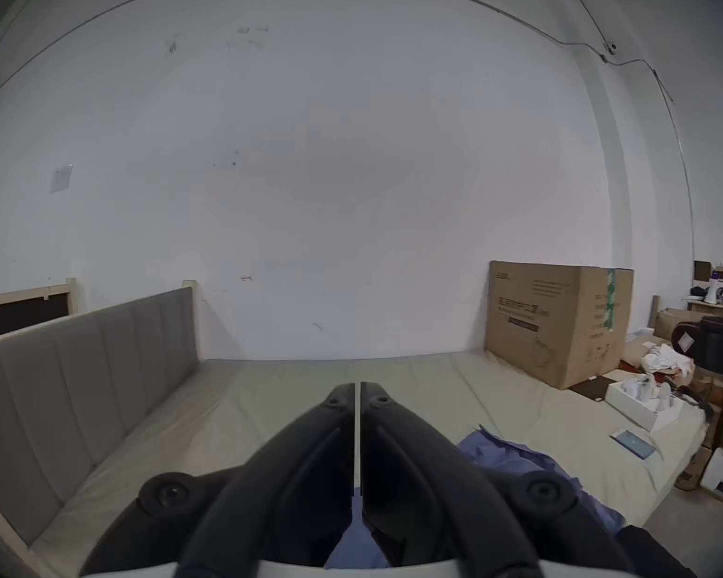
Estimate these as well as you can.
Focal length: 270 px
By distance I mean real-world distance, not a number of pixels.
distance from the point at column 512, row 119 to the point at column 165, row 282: 219 cm.
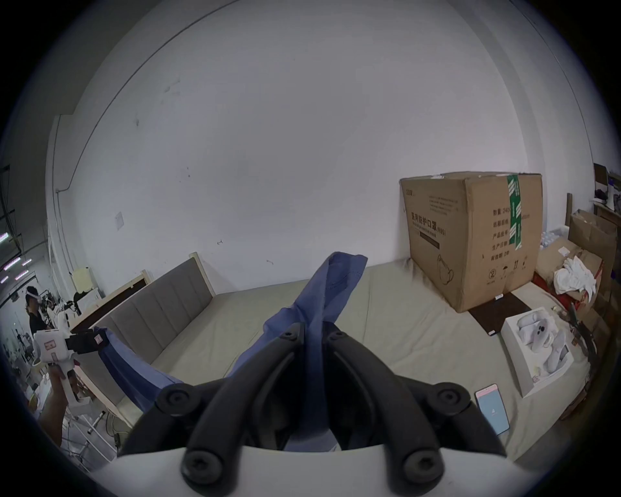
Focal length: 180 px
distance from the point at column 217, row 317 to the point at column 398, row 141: 152 cm.
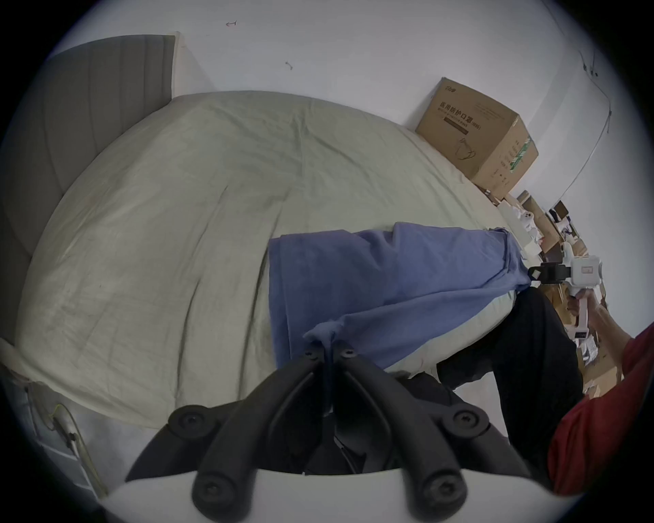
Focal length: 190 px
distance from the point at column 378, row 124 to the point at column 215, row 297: 98 cm.
